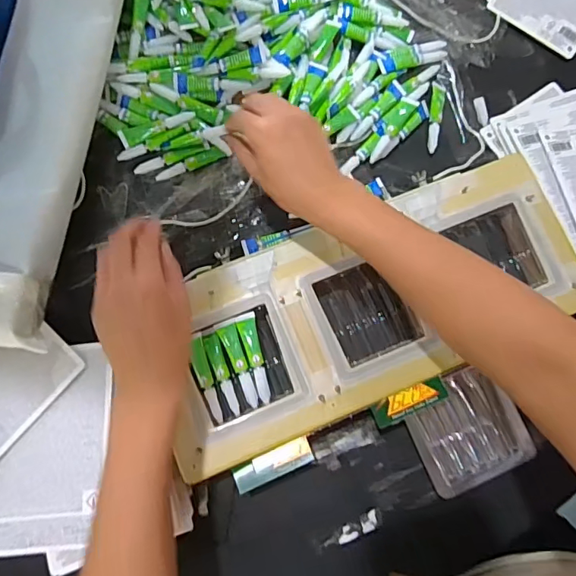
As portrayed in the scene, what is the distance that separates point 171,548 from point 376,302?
267 mm

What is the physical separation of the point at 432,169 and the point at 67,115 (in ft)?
1.241

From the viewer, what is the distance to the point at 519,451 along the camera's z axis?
48.1cm

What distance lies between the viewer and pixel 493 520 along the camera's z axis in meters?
0.471

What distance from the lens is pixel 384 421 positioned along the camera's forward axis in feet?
1.503

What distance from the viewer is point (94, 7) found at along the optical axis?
0.426 metres

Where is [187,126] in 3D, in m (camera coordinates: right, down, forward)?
(-0.107, -0.174, 0.488)

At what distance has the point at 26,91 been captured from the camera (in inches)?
16.16

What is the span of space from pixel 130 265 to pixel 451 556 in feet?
1.279

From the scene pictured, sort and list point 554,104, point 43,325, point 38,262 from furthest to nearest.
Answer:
point 554,104 > point 43,325 > point 38,262

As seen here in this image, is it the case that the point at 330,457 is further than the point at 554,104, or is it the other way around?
the point at 554,104

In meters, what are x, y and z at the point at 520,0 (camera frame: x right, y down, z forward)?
(0.274, -0.342, 0.543)

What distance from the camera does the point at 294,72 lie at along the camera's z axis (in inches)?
19.63

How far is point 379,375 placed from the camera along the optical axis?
1.511 ft

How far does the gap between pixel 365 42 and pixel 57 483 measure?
535mm

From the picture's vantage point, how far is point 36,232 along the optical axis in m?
0.401

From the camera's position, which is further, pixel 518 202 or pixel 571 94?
pixel 571 94

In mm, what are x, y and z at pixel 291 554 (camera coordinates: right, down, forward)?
(2, 241, 470)

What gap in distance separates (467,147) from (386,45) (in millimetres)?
147

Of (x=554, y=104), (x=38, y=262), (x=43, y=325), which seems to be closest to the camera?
(x=38, y=262)

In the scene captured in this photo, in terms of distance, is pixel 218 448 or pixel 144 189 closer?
pixel 218 448

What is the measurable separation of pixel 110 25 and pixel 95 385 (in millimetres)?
346

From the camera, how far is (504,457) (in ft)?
1.581
